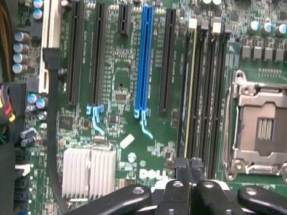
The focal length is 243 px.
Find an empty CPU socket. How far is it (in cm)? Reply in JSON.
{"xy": [267, 122], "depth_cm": 22.6}
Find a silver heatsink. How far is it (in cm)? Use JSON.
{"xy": [89, 173], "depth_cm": 21.5}
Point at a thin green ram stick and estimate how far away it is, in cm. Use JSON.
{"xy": [185, 95], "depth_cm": 21.9}
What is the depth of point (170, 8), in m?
0.208
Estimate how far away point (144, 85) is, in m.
0.210
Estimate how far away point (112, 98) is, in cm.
22.0
